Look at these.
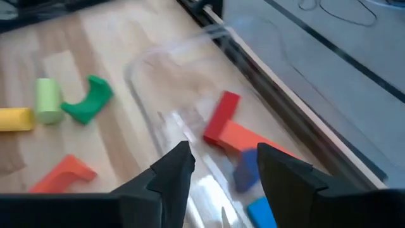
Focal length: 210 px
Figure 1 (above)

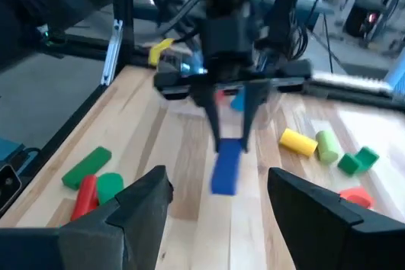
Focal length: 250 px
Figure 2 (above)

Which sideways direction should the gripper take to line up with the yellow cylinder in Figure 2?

right

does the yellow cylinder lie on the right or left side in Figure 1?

left

